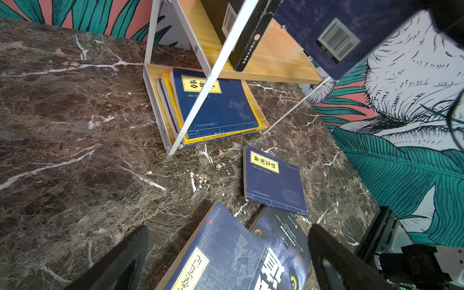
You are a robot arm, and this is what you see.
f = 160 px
Q: Suppose the photo is turned upside down. Does the dark book near (x=260, y=21) end up nearer the top than the blue book near (x=220, y=260)?
A: no
Q: Suppose the photo is turned upside down. Does the navy book near (x=273, y=185) end up nearer the bottom than the dark book near (x=260, y=21)?
A: no
Q: If the items were listed from top to bottom as they appear in the image, would the navy book near (x=273, y=185) come before the blue book near (x=220, y=260)?
A: yes
